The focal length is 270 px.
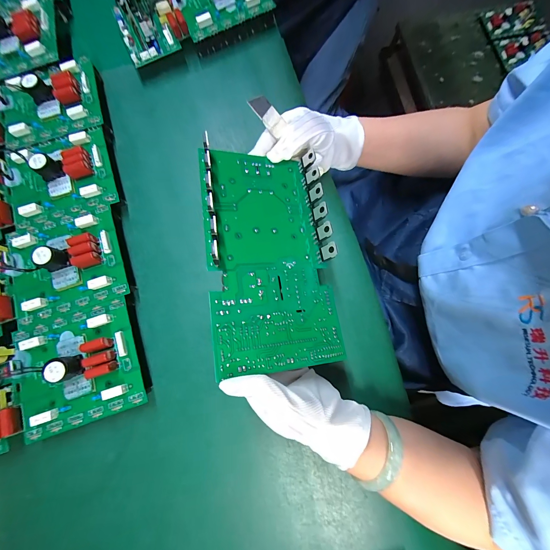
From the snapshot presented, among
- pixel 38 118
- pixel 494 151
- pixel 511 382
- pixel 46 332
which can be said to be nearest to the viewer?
pixel 511 382

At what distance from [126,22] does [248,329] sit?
491mm

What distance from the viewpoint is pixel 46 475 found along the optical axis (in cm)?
30.7

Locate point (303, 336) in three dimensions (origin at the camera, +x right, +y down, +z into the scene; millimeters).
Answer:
(27, 58, 251)

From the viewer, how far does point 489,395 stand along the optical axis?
0.237m

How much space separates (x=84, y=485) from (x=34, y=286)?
240mm

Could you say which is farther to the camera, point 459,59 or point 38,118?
point 459,59

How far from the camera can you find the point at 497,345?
9.49 inches

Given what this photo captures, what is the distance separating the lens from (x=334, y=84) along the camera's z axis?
0.768m

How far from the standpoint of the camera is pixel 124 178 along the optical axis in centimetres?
37.5

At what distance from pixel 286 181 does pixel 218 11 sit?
31.1cm

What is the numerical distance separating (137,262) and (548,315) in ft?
1.388

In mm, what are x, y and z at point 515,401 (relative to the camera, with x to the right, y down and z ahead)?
(191, 101, 211)

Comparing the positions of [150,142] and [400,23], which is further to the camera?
[400,23]

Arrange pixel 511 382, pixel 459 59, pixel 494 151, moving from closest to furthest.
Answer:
pixel 511 382 → pixel 494 151 → pixel 459 59

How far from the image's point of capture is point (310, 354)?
24.7 centimetres

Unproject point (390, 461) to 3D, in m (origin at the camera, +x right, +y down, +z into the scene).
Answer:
(0.106, 0.170, 0.242)

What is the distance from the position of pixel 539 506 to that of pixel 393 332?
0.224 metres

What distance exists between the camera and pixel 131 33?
0.392m

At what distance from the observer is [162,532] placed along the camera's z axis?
293 mm

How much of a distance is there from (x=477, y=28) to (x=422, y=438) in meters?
1.476

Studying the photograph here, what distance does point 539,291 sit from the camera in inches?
8.37

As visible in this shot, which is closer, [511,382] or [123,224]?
[511,382]
